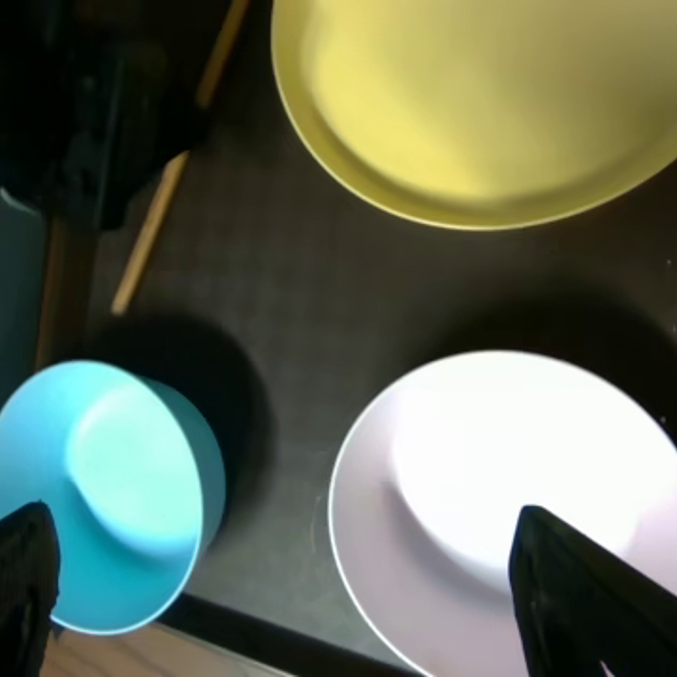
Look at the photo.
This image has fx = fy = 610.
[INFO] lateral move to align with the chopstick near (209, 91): 3.5 centimetres to the left.
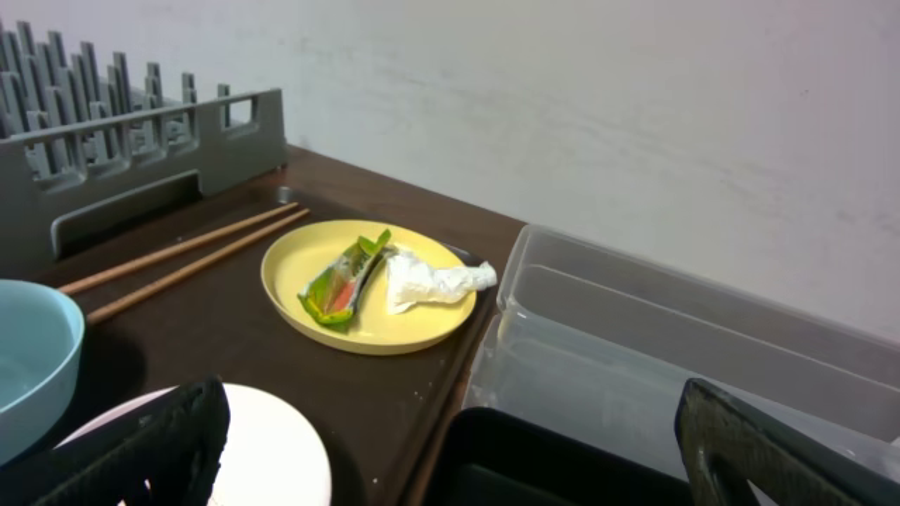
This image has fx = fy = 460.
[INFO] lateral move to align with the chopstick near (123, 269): 25.7 centimetres to the left.
